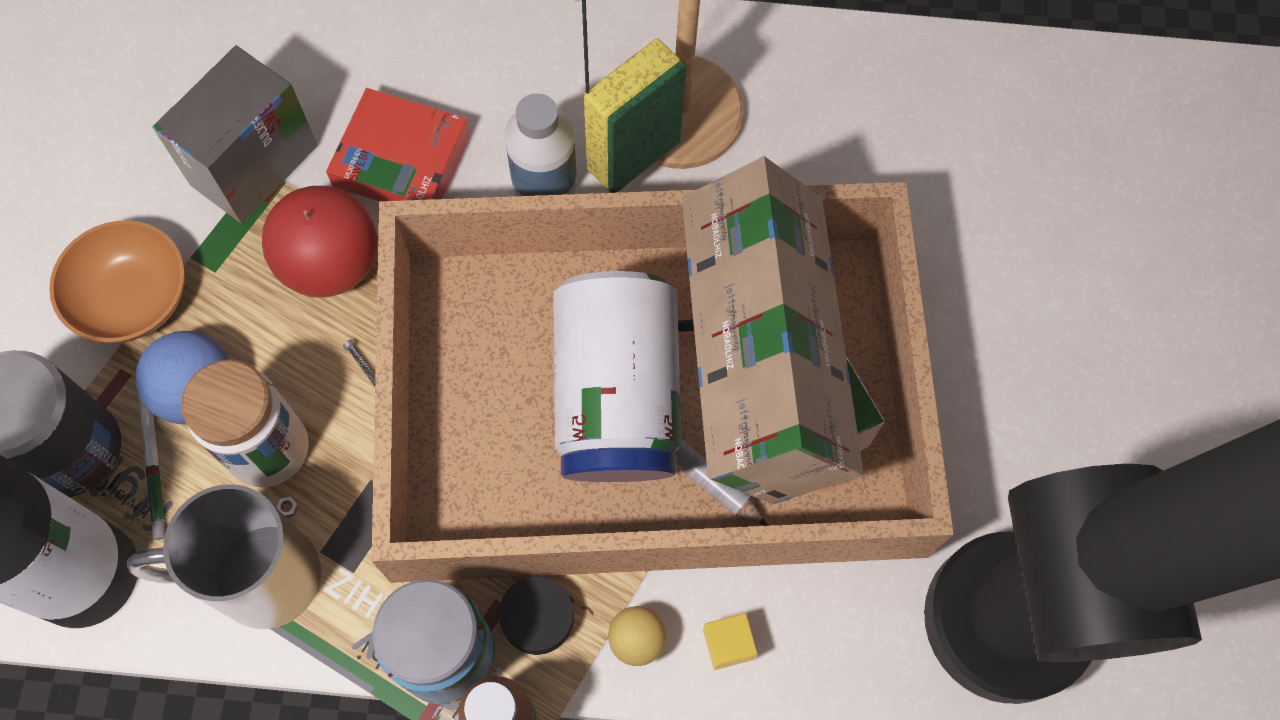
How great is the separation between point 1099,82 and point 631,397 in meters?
0.508

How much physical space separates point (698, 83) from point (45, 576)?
59.6cm

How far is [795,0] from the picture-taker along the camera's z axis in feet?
6.990

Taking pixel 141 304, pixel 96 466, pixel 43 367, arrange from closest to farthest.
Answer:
pixel 43 367
pixel 96 466
pixel 141 304

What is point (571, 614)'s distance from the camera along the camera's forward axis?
889 millimetres

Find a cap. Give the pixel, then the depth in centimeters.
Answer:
(536, 615), 88.8 centimeters

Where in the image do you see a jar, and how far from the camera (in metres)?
(433, 641), 0.796 metres

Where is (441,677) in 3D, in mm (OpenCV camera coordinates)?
(-120, 192, 790)

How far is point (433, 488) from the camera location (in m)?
0.936

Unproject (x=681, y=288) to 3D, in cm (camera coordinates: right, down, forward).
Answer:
(3.2, -5.4, 99.3)

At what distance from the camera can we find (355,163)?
1.002 m

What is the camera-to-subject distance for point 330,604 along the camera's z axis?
35.81 inches

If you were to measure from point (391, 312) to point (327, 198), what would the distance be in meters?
0.104

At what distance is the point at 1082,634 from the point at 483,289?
505 millimetres

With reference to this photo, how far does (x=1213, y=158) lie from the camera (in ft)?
3.430

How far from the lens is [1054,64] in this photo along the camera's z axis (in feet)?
3.522

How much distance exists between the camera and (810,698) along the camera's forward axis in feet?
2.936

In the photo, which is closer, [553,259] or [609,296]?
[609,296]

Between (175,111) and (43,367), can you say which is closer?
(43,367)
